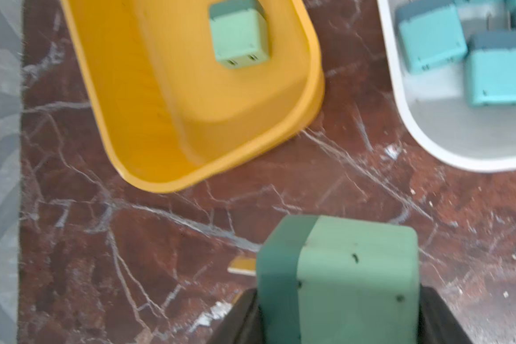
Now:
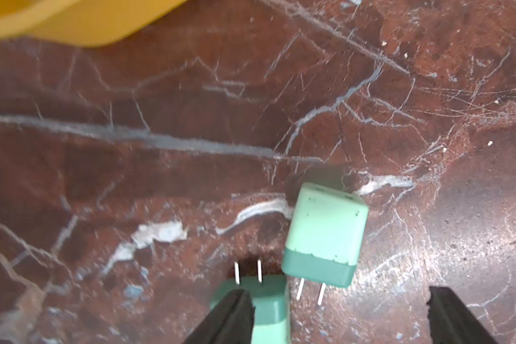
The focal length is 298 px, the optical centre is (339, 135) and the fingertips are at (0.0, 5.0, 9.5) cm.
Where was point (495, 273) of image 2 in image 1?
out of view
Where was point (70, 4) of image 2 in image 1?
[214, 171]
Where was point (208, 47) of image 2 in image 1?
[280, 178]
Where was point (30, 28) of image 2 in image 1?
[188, 184]
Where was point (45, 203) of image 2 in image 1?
[163, 272]
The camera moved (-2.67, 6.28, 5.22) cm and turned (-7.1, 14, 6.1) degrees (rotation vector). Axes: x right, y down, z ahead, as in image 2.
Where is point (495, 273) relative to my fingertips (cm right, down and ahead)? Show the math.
Match in image 1: out of view, so can't triangulate
Depth ≈ 19.7 cm
Right of the camera ≈ 10.4 cm
Down from the camera ≈ 8.6 cm
From the fingertips = (right, down, depth) - fingertips = (10.4, 8.6, 19.7) - (0.0, 5.0, 9.5) = (10.4, 3.6, 10.2) cm
Between the fingers? no
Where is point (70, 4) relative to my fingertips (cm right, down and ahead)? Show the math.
Match in image 1: (214, 171)
Lens distortion: small
Without the rotation = (214, 171) rotated by (7.1, -14, -6.1) degrees = (122, 155)
Shift in y = 155 - 4 = 151 px
Pixels from centre = 155 - 135 = 20 px
Depth = (focal length · move down - pixels from centre · move ahead) / shift = (298 · 6.28 - 20 · 5.22) / 151 = (1871.44 - 104.4) / 151 = 1767.04 / 151 = 11.7 cm
Right of the camera ≈ -10.6 cm
Down from the camera ≈ -4.8 cm
From the fingertips = (right, down, depth) - fingertips = (-10.6, -4.8, 11.7) - (0.0, 5.0, 9.5) = (-10.6, -9.8, 2.2) cm
Between the fingers? no
